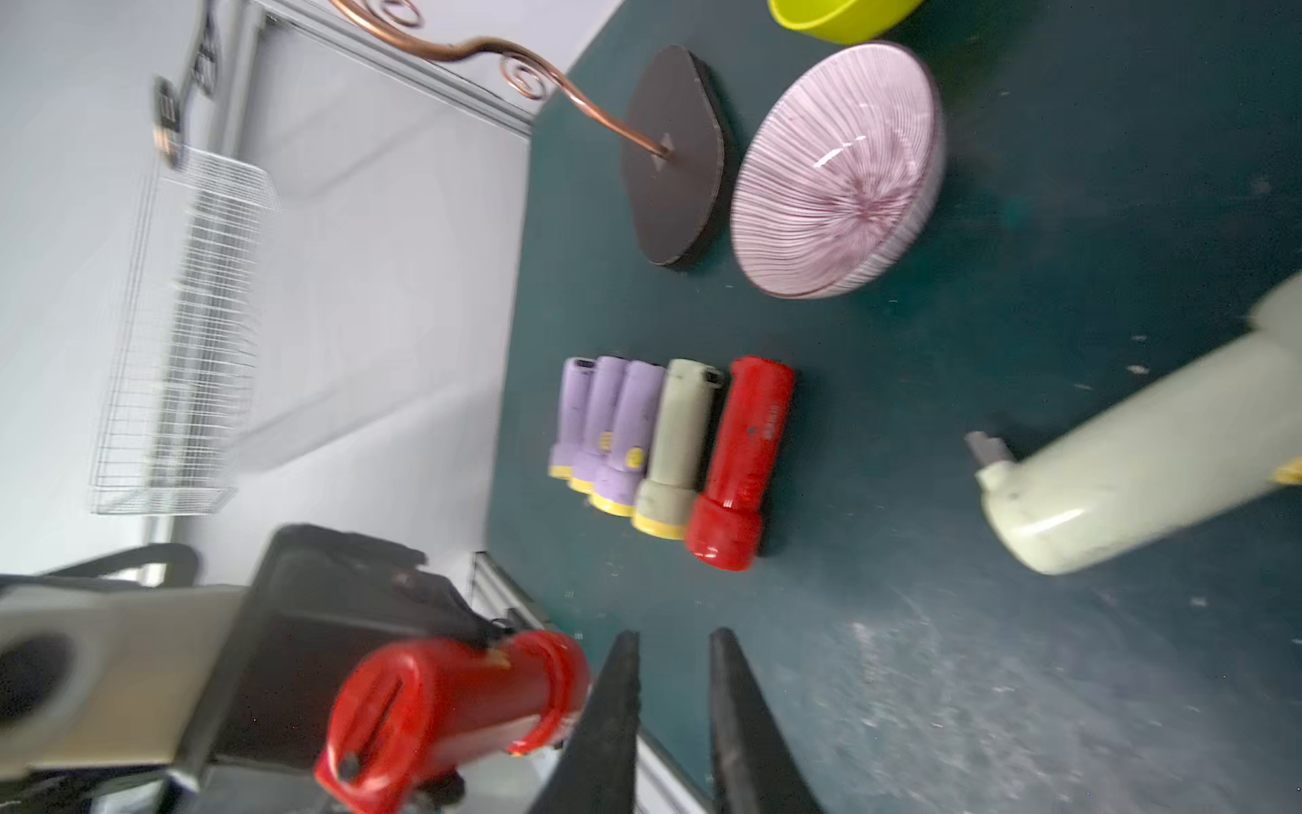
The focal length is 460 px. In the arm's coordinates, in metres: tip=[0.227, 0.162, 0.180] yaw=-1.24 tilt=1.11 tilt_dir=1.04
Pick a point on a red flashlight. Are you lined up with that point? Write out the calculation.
Red flashlight: at (725, 527)
Where the gripper would land if it went straight down: (993, 602)
Offset right in the picture ≈ -0.123 m
Offset up in the picture ≈ 0.031 m
Picture right, in the arm's axes = (cos(yaw), sin(yaw)) = (cos(-1.24), sin(-1.24)) = (0.325, -0.946)
Picture up, in the arm's axes = (-sin(yaw), cos(yaw)) = (0.946, 0.325)
Move = offset right × picture right + offset up × picture up = -0.123 × (0.325, -0.946) + 0.031 × (0.946, 0.325) = (-0.011, 0.126) m
Goal = tip + move = (0.227, 0.162) + (-0.011, 0.126) = (0.216, 0.288) m
Length of the move = √((-0.011)² + 0.126²) = 0.126 m
Lined up (within 0.02 m)? 0.126 ≥ 0.02, so no
